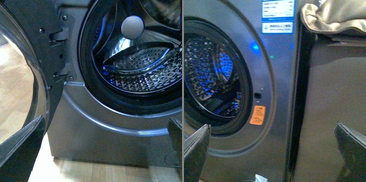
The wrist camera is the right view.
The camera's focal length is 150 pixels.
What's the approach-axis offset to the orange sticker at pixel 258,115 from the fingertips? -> roughly 24.6 cm
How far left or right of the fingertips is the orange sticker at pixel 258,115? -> left by 0.5 cm
